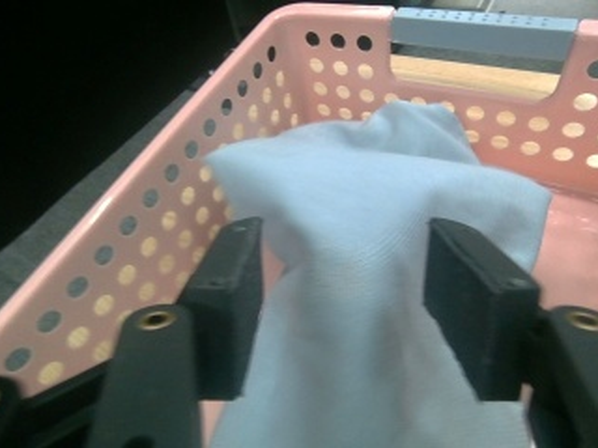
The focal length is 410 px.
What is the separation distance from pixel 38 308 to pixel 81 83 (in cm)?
93.9

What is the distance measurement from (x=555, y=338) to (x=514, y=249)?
0.316 ft

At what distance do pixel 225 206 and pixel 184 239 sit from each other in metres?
0.032

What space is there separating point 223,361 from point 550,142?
0.642ft

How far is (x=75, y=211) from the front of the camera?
111.1 cm

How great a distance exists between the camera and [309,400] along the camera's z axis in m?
0.124

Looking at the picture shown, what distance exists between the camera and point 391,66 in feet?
0.713

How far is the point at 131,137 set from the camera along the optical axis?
1097mm

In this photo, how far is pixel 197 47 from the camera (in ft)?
3.636

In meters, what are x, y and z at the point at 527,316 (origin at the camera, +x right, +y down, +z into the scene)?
(0.040, 0.016, 0.070)

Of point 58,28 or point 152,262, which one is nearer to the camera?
point 152,262

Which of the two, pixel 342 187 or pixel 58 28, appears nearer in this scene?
pixel 342 187

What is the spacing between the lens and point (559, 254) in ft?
0.629

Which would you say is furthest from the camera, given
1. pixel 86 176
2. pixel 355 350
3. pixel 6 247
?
pixel 86 176

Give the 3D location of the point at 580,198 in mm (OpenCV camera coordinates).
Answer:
(146, -13, 205)

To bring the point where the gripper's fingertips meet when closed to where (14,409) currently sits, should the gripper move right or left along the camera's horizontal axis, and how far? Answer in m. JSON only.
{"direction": "left", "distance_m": 0.052}

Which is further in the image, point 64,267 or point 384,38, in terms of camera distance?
point 384,38

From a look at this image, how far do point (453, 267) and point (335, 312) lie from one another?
0.046 metres

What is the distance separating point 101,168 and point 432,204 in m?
1.147

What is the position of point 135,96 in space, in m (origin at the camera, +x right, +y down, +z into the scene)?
(-0.414, -0.325, 1.039)

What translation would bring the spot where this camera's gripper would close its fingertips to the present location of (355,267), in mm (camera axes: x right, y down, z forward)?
(5, 7, 7)

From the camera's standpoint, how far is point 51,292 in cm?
14.8

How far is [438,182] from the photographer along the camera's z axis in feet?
0.471

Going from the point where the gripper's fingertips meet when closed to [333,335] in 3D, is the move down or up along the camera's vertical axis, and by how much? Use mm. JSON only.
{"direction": "down", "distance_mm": 27}

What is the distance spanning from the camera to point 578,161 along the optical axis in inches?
7.69

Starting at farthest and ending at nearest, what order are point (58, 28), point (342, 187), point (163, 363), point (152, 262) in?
point (58, 28), point (152, 262), point (342, 187), point (163, 363)

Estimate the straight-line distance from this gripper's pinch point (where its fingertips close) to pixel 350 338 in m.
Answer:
0.029
